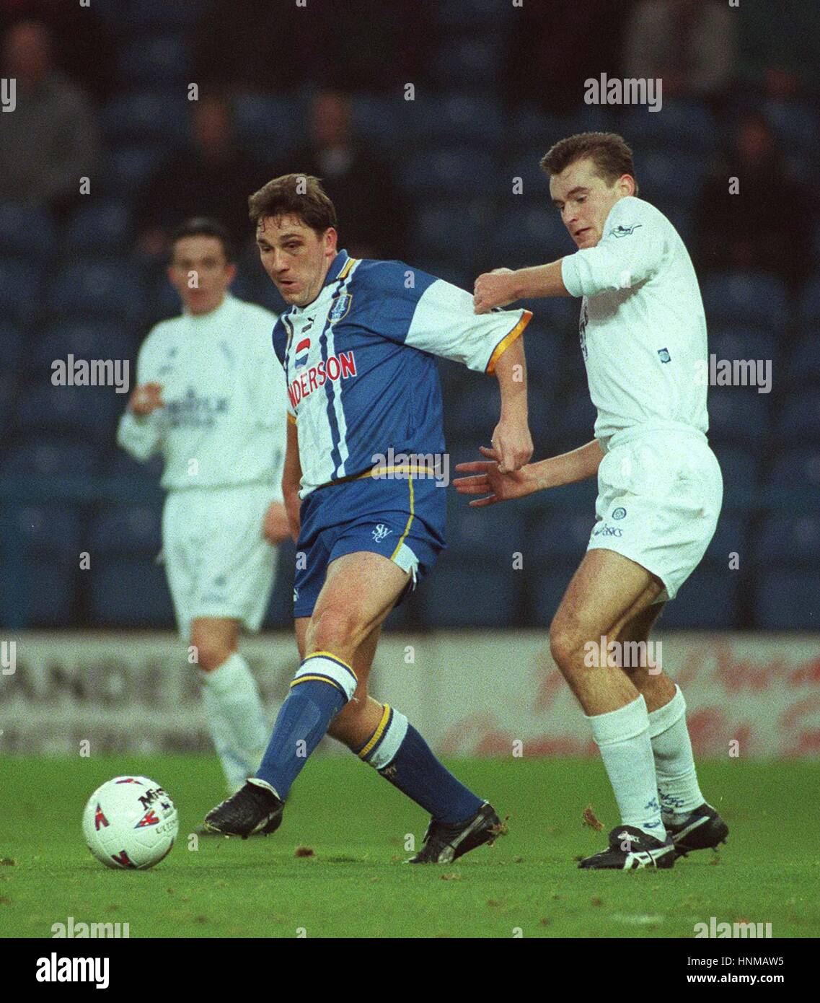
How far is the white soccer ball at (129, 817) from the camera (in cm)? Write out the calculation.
Endpoints: (81, 822), (178, 822)
Real size ≈ 28.2 cm
Size in the image = 178 − 81 = 97 px
Focal length ≈ 1740 px
Depth = focal length × real size / size in the image = 1740 × 28.2 / 97 = 505.9 cm
